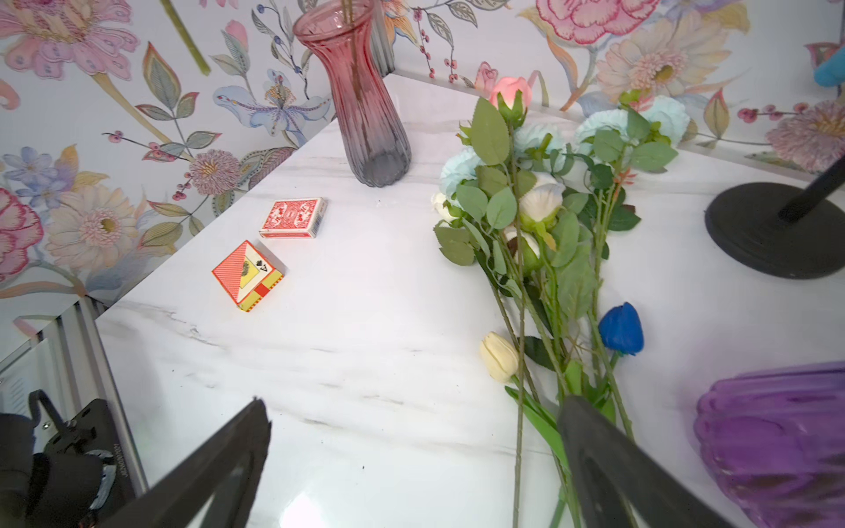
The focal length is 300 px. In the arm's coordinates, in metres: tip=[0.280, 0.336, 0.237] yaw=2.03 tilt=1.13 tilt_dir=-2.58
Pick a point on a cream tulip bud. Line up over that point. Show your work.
Cream tulip bud: at (500, 356)
Spot straight below the gripper: (464, 469)
Error right in the picture ≈ 0.043 m
Error up in the picture ≈ 0.081 m
Picture right, in the arm's axes = (cos(yaw), sin(yaw)) = (cos(2.03), sin(2.03)) = (-0.443, 0.896)
Picture up, in the arm's axes = (-sin(yaw), cos(yaw)) = (-0.896, -0.443)
Move = error right × picture right + error up × picture up = 0.043 × (-0.443, 0.896) + 0.081 × (-0.896, -0.443) = (-0.092, 0.003) m
Target = tip + move = (0.280, 0.336) + (-0.092, 0.003) = (0.188, 0.339) m
Length of the move = √((-0.092)² + 0.003²) = 0.092 m
Already lined up (within 0.02 m)? 0.092 ≥ 0.02, so no
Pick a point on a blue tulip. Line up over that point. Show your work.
Blue tulip: at (620, 328)
Spot straight below the gripper: (464, 469)
Error right in the picture ≈ 0.153 m
Error up in the picture ≈ 0.096 m
Picture right, in the arm's axes = (cos(yaw), sin(yaw)) = (cos(2.03), sin(2.03)) = (-0.443, 0.896)
Picture up, in the arm's axes = (-sin(yaw), cos(yaw)) = (-0.896, -0.443)
Move = error right × picture right + error up × picture up = 0.153 × (-0.443, 0.896) + 0.096 × (-0.896, -0.443) = (-0.154, 0.095) m
Target = tip + move = (0.280, 0.336) + (-0.154, 0.095) = (0.126, 0.431) m
Length of the move = √((-0.154)² + 0.095²) = 0.181 m
Already lined up (within 0.02 m)? 0.181 ≥ 0.02, so no
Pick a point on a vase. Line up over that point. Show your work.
Vase: at (336, 37)
Spot straight below the gripper: (464, 469)
Error right in the picture ≈ -0.091 m
Error up in the picture ≈ 0.352 m
Picture right, in the arm's axes = (cos(yaw), sin(yaw)) = (cos(2.03), sin(2.03)) = (-0.443, 0.896)
Picture up, in the arm's axes = (-sin(yaw), cos(yaw)) = (-0.896, -0.443)
Move = error right × picture right + error up × picture up = -0.091 × (-0.443, 0.896) + 0.352 × (-0.896, -0.443) = (-0.275, -0.237) m
Target = tip + move = (0.280, 0.336) + (-0.275, -0.237) = (0.005, 0.099) m
Length of the move = √((-0.275)² + (-0.237)²) = 0.363 m
Already lined up (within 0.02 m)? 0.363 ≥ 0.02, so no
